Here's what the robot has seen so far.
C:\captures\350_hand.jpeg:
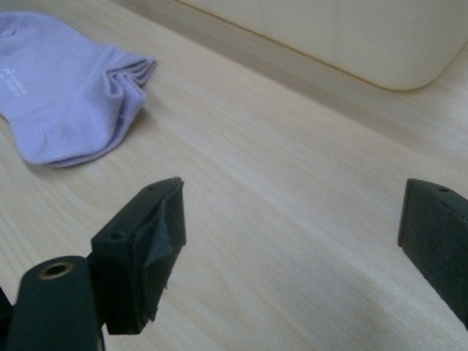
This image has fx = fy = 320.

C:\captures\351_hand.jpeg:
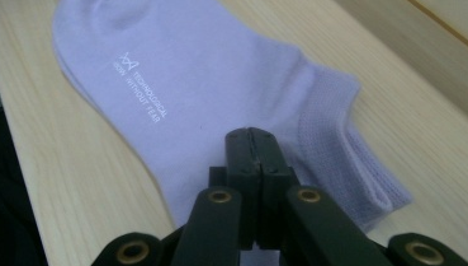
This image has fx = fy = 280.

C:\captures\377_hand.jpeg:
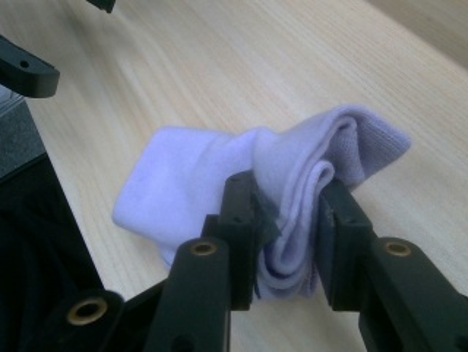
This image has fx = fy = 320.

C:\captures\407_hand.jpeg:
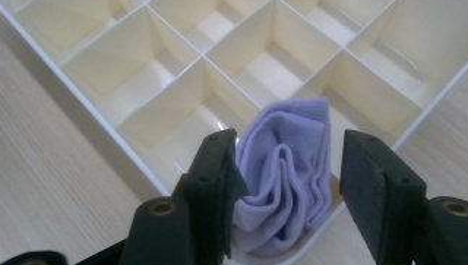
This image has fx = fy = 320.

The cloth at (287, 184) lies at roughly 14 centimetres from the camera.
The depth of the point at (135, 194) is 22 centimetres.
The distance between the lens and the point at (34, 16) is 23 centimetres.
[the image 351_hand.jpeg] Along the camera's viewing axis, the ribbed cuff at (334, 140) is 10 centimetres out.
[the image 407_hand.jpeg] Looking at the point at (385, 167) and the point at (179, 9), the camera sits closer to the point at (385, 167).
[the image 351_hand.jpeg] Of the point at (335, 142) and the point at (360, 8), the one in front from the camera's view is the point at (335, 142).
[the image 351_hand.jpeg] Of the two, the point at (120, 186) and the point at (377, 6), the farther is the point at (377, 6).
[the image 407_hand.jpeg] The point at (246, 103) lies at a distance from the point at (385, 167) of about 12 centimetres.
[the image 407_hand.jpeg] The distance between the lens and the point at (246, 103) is 19 centimetres.
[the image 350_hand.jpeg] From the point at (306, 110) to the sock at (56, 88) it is 17 centimetres.
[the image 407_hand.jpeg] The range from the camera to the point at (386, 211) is 7 centimetres.
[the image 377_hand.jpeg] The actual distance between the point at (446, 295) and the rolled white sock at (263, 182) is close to 5 centimetres.
